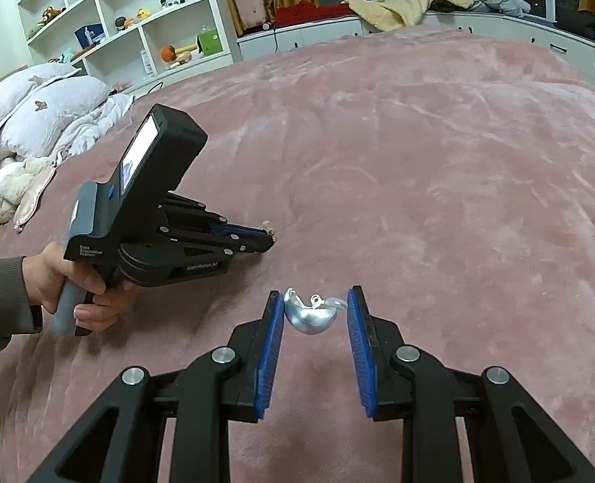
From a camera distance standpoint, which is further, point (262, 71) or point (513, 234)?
point (262, 71)

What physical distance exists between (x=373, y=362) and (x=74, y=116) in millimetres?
1223

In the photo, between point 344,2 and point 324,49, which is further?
point 344,2

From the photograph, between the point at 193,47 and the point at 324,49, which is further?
the point at 193,47

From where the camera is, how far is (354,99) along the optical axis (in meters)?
0.41

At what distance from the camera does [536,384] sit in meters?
0.12

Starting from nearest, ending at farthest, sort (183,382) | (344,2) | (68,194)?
1. (183,382)
2. (68,194)
3. (344,2)

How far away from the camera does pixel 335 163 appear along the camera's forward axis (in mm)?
329

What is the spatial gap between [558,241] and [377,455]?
0.723 feet

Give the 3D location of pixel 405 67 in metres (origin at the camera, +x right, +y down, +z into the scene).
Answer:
(0.191, -0.312, 0.448)

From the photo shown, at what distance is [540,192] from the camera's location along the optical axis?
8.80 inches

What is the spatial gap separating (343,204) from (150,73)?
1434 millimetres

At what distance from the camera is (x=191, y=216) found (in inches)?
9.54

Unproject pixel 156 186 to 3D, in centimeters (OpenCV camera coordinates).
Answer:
(-8.4, -3.1, 16.1)

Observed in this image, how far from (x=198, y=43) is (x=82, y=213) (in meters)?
1.32

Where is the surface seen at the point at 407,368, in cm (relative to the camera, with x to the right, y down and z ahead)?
(2.8, 3.4, 7.0)

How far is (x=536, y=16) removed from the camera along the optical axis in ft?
3.72

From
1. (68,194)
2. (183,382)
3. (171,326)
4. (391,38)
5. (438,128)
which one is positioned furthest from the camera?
(391,38)

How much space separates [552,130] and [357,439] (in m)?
0.43

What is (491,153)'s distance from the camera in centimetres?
27.8

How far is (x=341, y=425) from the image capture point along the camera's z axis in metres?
0.15

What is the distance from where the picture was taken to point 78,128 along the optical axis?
82.0 cm

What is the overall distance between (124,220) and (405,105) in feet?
1.25
